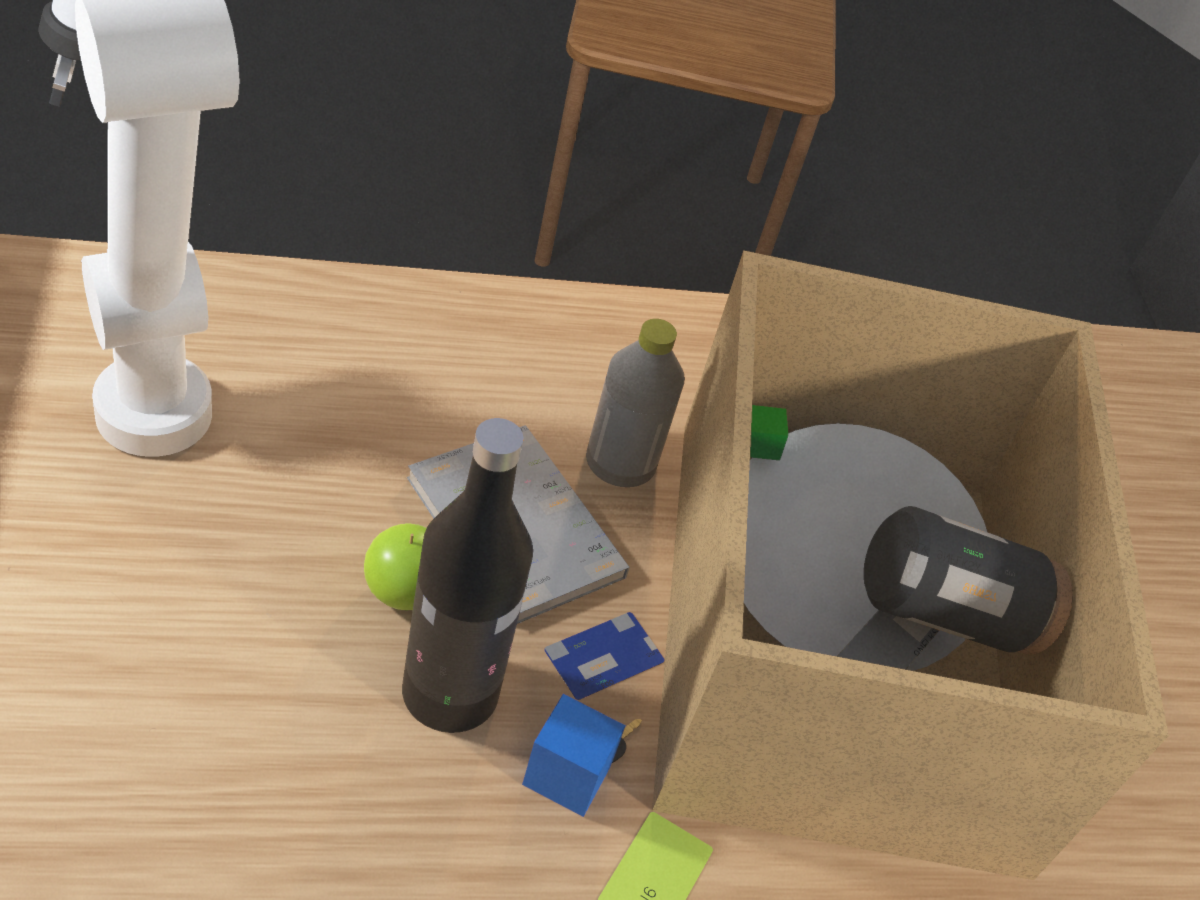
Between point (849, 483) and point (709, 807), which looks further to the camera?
point (849, 483)

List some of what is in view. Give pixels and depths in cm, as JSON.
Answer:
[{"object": "cube", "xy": [768, 432], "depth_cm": 120.4}, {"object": "bottle", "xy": [469, 591], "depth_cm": 96.0}]

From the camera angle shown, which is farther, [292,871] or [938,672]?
[938,672]

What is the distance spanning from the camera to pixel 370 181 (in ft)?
8.790

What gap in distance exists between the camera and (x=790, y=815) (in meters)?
1.069

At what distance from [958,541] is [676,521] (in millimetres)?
287

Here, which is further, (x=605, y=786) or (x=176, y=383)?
(x=176, y=383)

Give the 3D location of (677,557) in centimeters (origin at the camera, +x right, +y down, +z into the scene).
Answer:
(6.6, 9.1, 122.3)

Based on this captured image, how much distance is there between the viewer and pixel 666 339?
3.891 feet

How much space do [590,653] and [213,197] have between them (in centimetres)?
168.0

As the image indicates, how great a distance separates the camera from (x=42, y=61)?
2737 millimetres

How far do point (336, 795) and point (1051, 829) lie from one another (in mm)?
520

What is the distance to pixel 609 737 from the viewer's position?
1.045 meters

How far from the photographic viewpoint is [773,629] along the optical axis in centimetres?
116.0

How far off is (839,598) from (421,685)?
0.360 meters

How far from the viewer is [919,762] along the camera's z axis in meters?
0.997

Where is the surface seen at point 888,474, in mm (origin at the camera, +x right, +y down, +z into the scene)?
(251, 21, 1253)

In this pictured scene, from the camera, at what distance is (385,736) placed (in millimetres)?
1086
